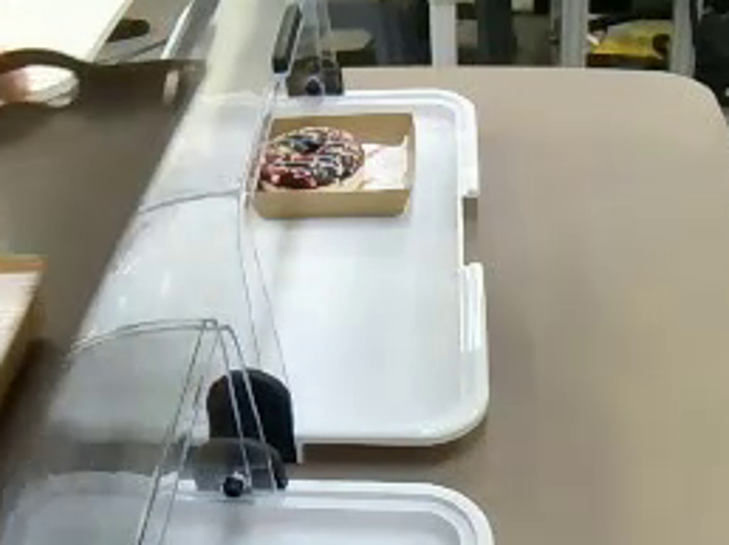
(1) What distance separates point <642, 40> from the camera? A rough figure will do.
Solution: Around 2.75m.
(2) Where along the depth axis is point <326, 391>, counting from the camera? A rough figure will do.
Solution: The depth is 0.70m.
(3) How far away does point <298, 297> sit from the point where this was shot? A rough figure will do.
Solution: Around 0.78m.
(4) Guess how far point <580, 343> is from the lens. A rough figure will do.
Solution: I'd say 0.74m.
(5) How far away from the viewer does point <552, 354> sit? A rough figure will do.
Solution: The depth is 0.73m.
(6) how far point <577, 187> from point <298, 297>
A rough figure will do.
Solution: Somewhere around 0.28m.
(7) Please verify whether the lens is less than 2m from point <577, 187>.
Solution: Yes.
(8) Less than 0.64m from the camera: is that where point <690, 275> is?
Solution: No.
